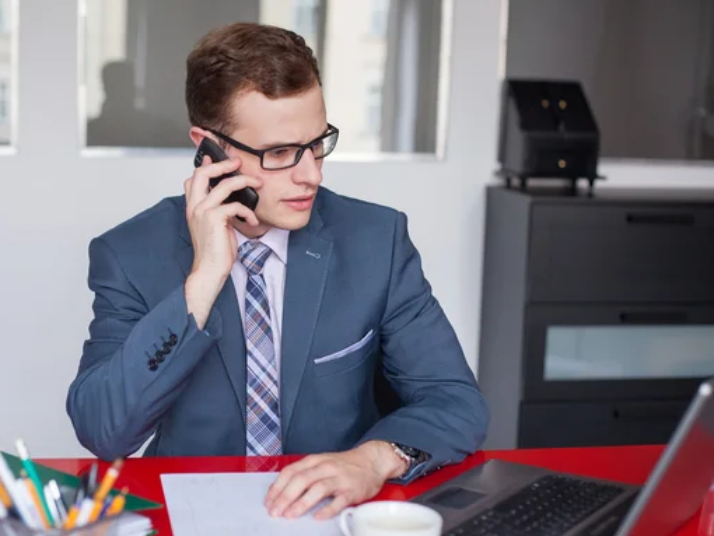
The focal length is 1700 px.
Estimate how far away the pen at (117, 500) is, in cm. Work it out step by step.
Edges: (126, 487), (111, 515)
Real size across the line of sight ≈ 3.2 cm
Size in the image = sqrt((126 - 111)^2 + (515 - 487)^2) = 32 px
Depth = focal length * real size / size in the image = 1700 * 3.2 / 32 = 170.0 cm
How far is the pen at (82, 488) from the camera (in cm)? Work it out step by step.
Edges: (92, 466), (75, 506)
Real size across the line of sight ≈ 4.4 cm
Size in the image = sqrt((92 - 75)^2 + (506 - 466)^2) = 43 px
Depth = focal length * real size / size in the image = 1700 * 4.4 / 43 = 174.0 cm
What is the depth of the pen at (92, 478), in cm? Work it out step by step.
Edges: (95, 462), (90, 497)
Real size across the line of sight ≈ 3.5 cm
Size in the image = sqrt((95 - 90)^2 + (497 - 462)^2) = 35 px
Depth = focal length * real size / size in the image = 1700 * 3.5 / 35 = 170.0 cm
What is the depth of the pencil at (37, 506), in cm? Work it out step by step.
Edges: (26, 476), (49, 529)
Real size across the line of sight ≈ 5.7 cm
Size in the image = sqrt((49 - 26)^2 + (529 - 476)^2) = 58 px
Depth = focal length * real size / size in the image = 1700 * 5.7 / 58 = 167.1 cm
